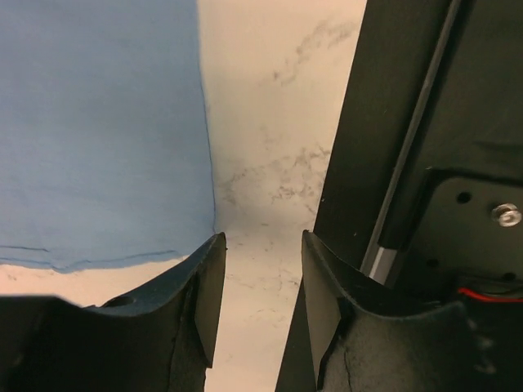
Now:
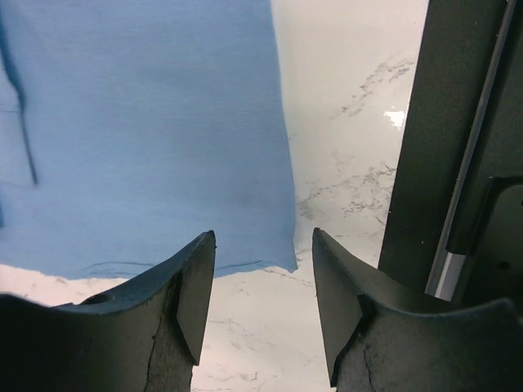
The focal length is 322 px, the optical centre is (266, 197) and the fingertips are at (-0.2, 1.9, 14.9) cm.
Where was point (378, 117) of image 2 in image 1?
[314, 89]
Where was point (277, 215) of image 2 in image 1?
[195, 198]
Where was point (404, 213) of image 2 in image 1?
[338, 202]
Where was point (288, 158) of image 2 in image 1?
[209, 130]
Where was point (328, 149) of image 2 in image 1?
[256, 122]
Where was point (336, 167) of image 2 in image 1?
[264, 145]
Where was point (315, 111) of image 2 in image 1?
[242, 75]
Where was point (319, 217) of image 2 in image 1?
[243, 202]
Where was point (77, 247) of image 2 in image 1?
out of view
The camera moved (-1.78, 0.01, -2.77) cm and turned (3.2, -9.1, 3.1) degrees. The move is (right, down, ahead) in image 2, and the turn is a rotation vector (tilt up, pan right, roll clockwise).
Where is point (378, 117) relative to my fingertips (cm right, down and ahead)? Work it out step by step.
In image 1: (314, 89)
Lens distortion: small
Corrected for the turn = (314, 89) rotated by (-3.2, 9.1, -3.1) degrees = (361, 101)
Shift in x = 361 - 378 = -17 px
Pixels from centre = 361 - 266 = 95 px
Depth = (focal length * move right - pixels from centre * move ahead) / shift = (322 * (-1.78) - 95 * (-2.77)) / (-17) = (-573.16 - (-263.15)) / (-17) = -310.01 / (-17) = 18.2 cm
Right of the camera = (x - centre x) * depth / focal length = (378 - 266) * 18.2 / 322 = 6.3 cm
Down from the camera = (y - centre y) * depth / focal length = (117 - 197) * 18.2 / 322 = -4.5 cm
From the fingertips = (right, down, depth) - fingertips = (6.3, -4.5, 18.2) - (-0.2, 1.9, 14.9) = (6.5, -6.4, 3.3) cm
Between the fingers? no
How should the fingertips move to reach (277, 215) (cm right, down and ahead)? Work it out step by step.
In image 1: (195, 198)
Lens distortion: small
Corrected for the turn = (195, 198) rotated by (-3.2, 9.1, -3.1) degrees = (248, 218)
Shift in x = 248 - 277 = -29 px
Pixels from centre = 248 - 266 = -18 px
Depth = (focal length * move right - pixels from centre * move ahead) / shift = (322 * (-1.78) - (-18) * (-2.77)) / (-29) = (-573.16 - 49.86) / (-29) = -623.02 / (-29) = 21.5 cm
Right of the camera = (x - centre x) * depth / focal length = (277 - 266) * 21.5 / 322 = 0.7 cm
Down from the camera = (y - centre y) * depth / focal length = (215 - 197) * 21.5 / 322 = 1.2 cm
From the fingertips = (right, down, depth) - fingertips = (0.7, 1.2, 21.5) - (-0.2, 1.9, 14.9) = (0.9, -0.7, 6.6) cm
Between the fingers? no
